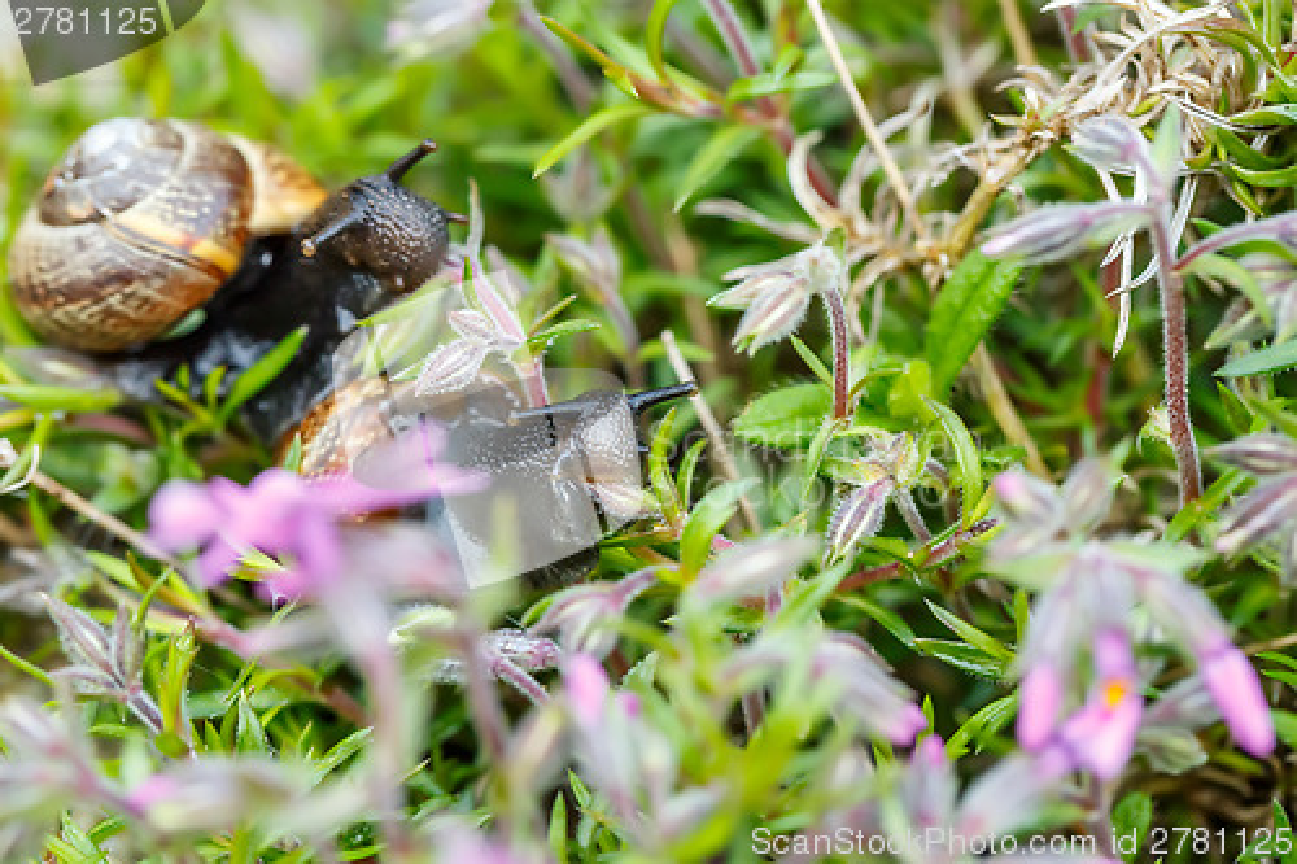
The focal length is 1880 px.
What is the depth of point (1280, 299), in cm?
9.9
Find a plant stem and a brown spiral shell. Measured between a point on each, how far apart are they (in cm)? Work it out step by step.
Plant stem: pixel (1176, 364), depth ≈ 10.4 cm
Brown spiral shell: pixel (146, 229), depth ≈ 13.8 cm
Difference across the image ≈ 6.7 cm
Depth difference = 13.8 − 10.4 = 3.4 cm
Straight-line distance = √(difference across the image² + depth difference²) = √(6.7² + 3.4²) = 7.5 cm
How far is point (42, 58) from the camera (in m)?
0.16
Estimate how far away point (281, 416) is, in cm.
13.8
